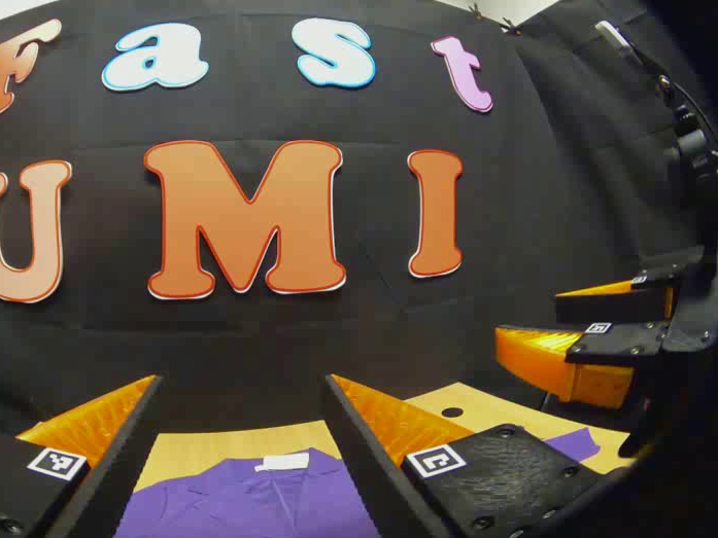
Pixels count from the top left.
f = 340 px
> Depth-wise, which is further back, pixel <318, 428> or pixel <237, 320>? Format: JSON
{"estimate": "pixel <318, 428>"}
> Could you estimate how far pixel <325, 74> is from the camera? (in centimetres) Format: JSON
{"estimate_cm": 64.8}
> How much distance separates the camera from pixel <258, 244>? (in centimetres) Format: JSON
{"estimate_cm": 60.8}
> Need depth of the white tag seen at <281, 462> from the camera. (in centimetres) Format: JSON
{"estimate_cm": 56.7}
> Can you tell if pixel <342, 119> is more than 50 centimetres away from the camera? Format: JSON
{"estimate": true}
